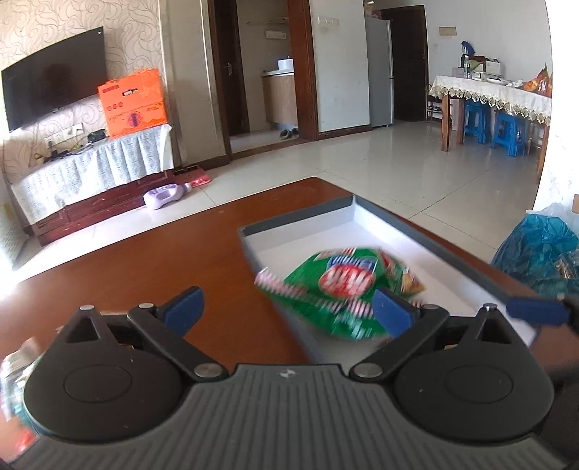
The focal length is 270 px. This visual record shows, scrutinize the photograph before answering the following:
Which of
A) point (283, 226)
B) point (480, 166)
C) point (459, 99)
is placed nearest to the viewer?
point (283, 226)

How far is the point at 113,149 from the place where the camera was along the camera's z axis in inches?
57.87

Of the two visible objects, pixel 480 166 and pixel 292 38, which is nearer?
pixel 480 166

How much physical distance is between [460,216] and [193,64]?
2262 millimetres

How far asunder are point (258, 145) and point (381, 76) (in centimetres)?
190.8

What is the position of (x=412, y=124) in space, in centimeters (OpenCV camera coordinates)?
(198.4, -161.1, 369.9)

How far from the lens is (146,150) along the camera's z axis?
1.606m

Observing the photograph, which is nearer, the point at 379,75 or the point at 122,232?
the point at 122,232

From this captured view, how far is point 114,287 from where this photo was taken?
0.321 meters

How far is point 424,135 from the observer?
9.795 feet

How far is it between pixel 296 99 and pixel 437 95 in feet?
5.136

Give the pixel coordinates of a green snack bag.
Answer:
(344,289)

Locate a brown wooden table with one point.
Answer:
(145, 260)

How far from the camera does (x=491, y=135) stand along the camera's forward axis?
105.94 inches

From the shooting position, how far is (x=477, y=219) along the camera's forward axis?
1228 millimetres

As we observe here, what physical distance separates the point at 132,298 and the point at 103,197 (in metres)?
1.716

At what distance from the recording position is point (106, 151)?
1447 millimetres

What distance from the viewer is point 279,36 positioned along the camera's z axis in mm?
3247

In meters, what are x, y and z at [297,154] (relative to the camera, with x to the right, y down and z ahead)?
(0.094, -0.680, 2.487)
